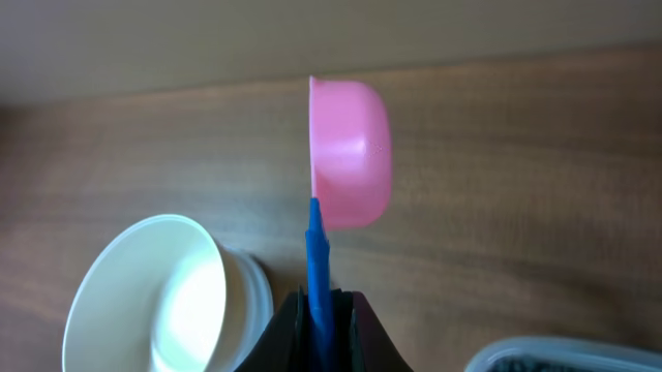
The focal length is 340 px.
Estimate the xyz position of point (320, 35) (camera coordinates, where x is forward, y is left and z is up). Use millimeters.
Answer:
(400, 9, 179)

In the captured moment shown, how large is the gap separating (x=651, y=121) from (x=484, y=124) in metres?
0.134

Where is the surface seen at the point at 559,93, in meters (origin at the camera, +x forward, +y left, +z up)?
(0.334, -0.233, 0.093)

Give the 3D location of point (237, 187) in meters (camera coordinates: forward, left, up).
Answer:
(0.429, 0.115, -0.003)

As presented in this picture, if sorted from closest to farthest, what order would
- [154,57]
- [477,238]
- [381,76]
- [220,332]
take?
1. [220,332]
2. [477,238]
3. [381,76]
4. [154,57]

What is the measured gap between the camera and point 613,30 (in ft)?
1.054

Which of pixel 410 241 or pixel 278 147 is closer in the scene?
pixel 410 241

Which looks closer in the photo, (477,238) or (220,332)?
(220,332)

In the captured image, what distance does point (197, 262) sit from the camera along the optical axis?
339 mm

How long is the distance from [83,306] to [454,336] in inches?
13.15

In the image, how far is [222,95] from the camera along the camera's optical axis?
515mm

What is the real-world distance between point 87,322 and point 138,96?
0.426m

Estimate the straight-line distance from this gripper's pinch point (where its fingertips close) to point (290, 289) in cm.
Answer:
26.6

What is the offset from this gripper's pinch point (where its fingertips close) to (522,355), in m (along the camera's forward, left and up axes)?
(0.108, -0.119, -0.069)

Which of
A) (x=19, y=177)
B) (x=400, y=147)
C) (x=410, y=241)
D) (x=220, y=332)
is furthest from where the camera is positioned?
(x=19, y=177)

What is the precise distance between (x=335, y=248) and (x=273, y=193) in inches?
4.25

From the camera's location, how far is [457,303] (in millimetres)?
289

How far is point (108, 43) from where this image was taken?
1.614ft

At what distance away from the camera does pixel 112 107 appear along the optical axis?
61.2 centimetres

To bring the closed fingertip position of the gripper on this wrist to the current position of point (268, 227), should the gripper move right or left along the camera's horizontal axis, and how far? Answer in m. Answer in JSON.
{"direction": "left", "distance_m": 0.068}

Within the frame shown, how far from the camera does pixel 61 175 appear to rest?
0.581 m

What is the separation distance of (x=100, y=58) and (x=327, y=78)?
0.373 meters

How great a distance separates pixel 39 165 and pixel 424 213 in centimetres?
69.7

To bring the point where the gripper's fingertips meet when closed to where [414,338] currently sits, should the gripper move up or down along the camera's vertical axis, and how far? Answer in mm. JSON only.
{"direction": "down", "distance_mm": 98}

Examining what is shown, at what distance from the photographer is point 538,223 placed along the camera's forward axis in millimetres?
292

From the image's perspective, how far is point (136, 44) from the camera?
0.482 meters

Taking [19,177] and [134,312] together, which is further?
[19,177]
